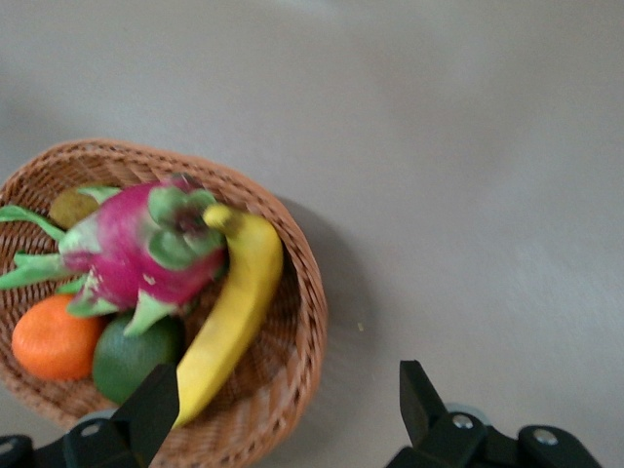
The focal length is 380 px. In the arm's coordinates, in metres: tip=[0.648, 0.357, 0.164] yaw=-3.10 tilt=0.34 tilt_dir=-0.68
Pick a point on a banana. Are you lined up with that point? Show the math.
Banana: pixel (230, 327)
Going straight down, the gripper lands at: (349, 324)
Gap right in the picture ~ -0.083 m
Gap up in the picture ~ 0.004 m
Picture right, in the arm's axes = (cos(yaw), sin(yaw)) = (cos(-3.10), sin(-3.10)) = (-0.999, -0.042)
Picture up, in the arm's axes = (-sin(yaw), cos(yaw)) = (0.042, -0.999)
Move = gap right * picture right + gap up * picture up = -0.083 * (-0.999, -0.042) + 0.004 * (0.042, -0.999) = (0.083, -0.001) m
Target = tip + move = (0.648, 0.357) + (0.083, -0.001) = (0.731, 0.356) m
Length of the move = sqrt(0.083**2 + (-0.001)**2) = 0.083 m
Lined up (within 0.02 m)? 0.083 >= 0.02, so no
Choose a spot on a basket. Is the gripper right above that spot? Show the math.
Basket: pixel (263, 400)
Going straight down, the gripper lands at: (349, 324)
Gap right in the picture ~ -0.058 m
Gap up in the picture ~ -0.050 m
Picture right, in the arm's axes = (cos(yaw), sin(yaw)) = (cos(-3.10), sin(-3.10)) = (-0.999, -0.042)
Picture up, in the arm's axes = (-sin(yaw), cos(yaw)) = (0.042, -0.999)
Move = gap right * picture right + gap up * picture up = -0.058 * (-0.999, -0.042) + (-0.050) * (0.042, -0.999) = (0.056, 0.052) m
Target = tip + move = (0.648, 0.357) + (0.056, 0.052) = (0.704, 0.409) m
Length of the move = sqrt(0.056**2 + 0.052**2) = 0.076 m
Lined up (within 0.02 m)? 0.076 >= 0.02, so no
